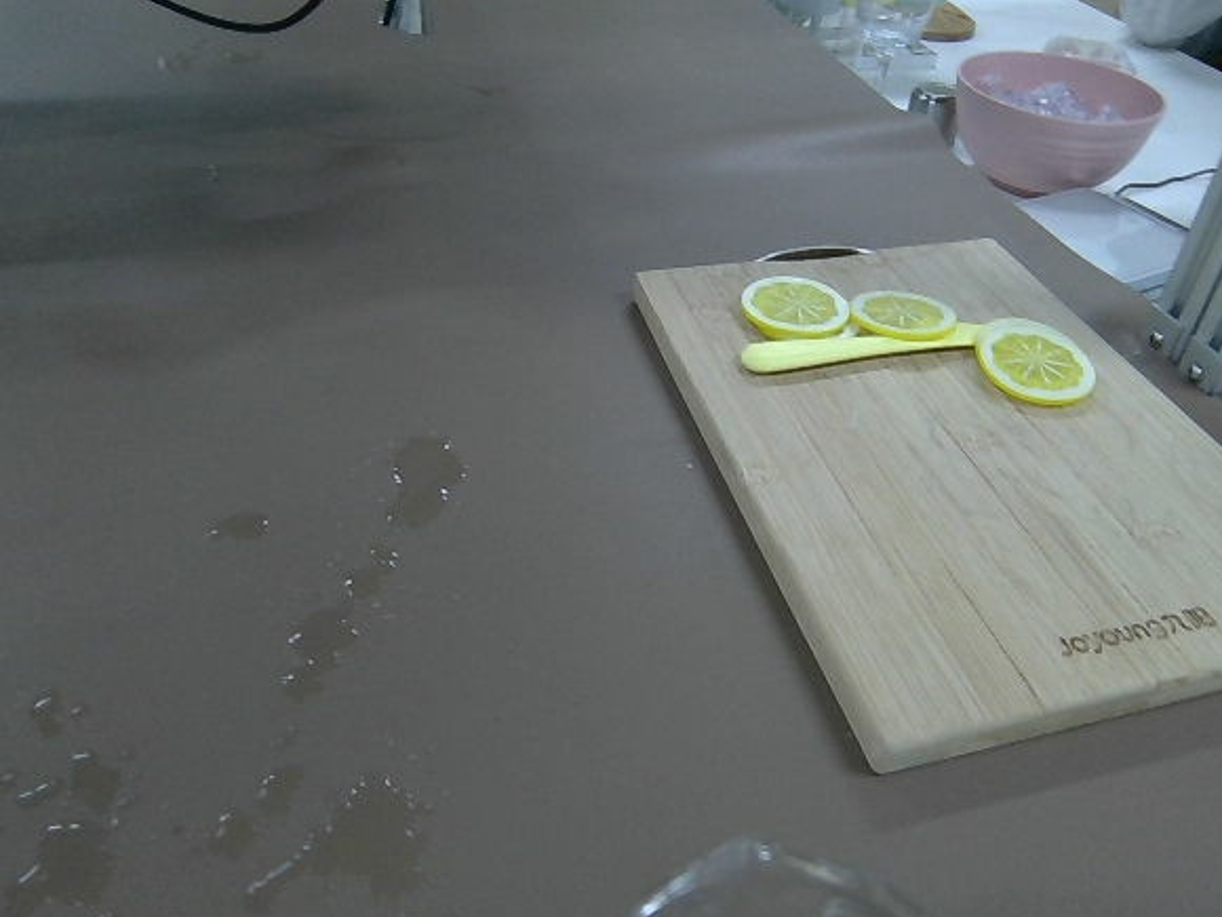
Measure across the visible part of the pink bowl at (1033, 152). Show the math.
Actual size ≈ 17.2 cm
Edges: (959, 123), (1155, 123)
Size in the image = 1155 - 959 = 196 px
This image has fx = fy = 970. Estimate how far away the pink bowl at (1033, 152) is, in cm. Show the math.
Distance = focal length * actual size / size in the image = 970 * 17.2 / 196 = 85.1 cm
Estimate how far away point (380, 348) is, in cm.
51.8
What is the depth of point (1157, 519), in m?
0.428
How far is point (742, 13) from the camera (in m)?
1.019
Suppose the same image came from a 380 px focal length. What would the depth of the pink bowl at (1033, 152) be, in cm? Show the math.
Distance = focal length * actual size / size in the image = 380 * 17.2 / 196 = 33.3 cm
